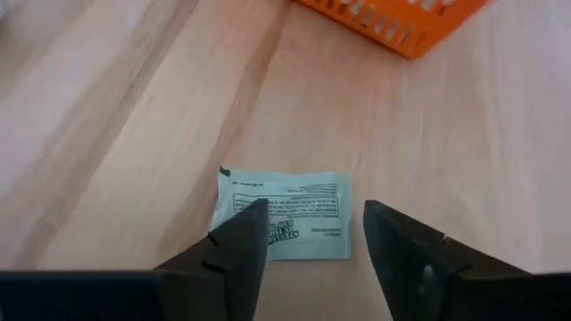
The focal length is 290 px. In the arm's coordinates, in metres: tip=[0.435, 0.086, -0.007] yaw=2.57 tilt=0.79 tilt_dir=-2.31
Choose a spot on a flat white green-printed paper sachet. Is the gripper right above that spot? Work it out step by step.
Flat white green-printed paper sachet: pixel (284, 212)
Where the gripper would land: (315, 211)
Offset right in the picture ≈ -0.012 m
Offset up in the picture ≈ -0.002 m
Picture right, in the arm's axes = (cos(yaw), sin(yaw)) = (cos(2.57), sin(2.57)) = (-0.841, 0.541)
Picture up, in the arm's axes = (-sin(yaw), cos(yaw)) = (-0.541, -0.841)
Move = offset right * picture right + offset up * picture up = -0.012 * (-0.841, 0.541) + (-0.002) * (-0.541, -0.841) = (0.011, -0.005) m
Goal = tip + move = (0.435, 0.086) + (0.011, -0.005) = (0.446, 0.081) m
Length of the move = sqrt(0.011^2 + (-0.005)^2) = 0.012 m
Lined up (within 0.02 m)? 0.012 < 0.02, so yes
